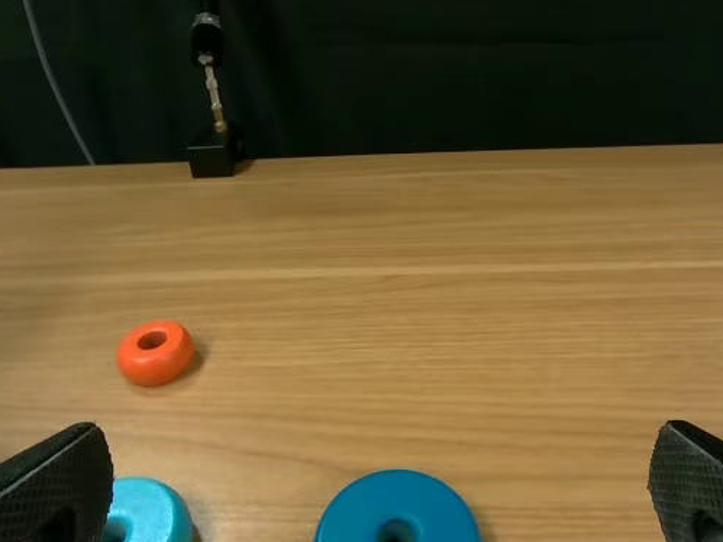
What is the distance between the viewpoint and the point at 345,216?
1.628 ft

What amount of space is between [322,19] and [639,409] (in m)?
0.546

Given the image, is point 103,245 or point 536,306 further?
point 103,245

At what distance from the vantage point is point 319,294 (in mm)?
403

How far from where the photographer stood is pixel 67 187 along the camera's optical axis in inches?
23.79

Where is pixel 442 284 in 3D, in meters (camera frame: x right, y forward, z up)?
(0.058, 0.401, -0.010)

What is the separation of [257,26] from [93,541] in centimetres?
66.5

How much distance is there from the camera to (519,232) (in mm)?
451

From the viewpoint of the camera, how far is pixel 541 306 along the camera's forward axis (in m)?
0.371

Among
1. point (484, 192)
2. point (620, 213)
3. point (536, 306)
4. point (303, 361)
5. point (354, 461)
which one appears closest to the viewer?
point (354, 461)

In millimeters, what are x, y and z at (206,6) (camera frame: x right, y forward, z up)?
(-164, 586, 280)

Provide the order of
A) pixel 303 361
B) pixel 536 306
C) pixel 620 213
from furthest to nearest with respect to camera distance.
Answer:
1. pixel 620 213
2. pixel 536 306
3. pixel 303 361

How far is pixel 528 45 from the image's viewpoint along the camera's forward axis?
2.060 ft

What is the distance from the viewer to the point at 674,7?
1.919ft

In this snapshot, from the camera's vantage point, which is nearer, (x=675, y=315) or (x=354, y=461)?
(x=354, y=461)

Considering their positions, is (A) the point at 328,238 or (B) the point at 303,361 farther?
(A) the point at 328,238

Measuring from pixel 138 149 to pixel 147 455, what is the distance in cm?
55.8

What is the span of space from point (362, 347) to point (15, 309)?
0.870ft

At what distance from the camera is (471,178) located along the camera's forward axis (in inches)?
21.29

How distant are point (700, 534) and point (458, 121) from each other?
650 millimetres

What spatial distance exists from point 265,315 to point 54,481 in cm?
30.5

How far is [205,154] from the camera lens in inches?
23.16

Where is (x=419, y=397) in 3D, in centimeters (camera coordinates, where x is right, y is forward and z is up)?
(3.2, 31.2, -7.0)
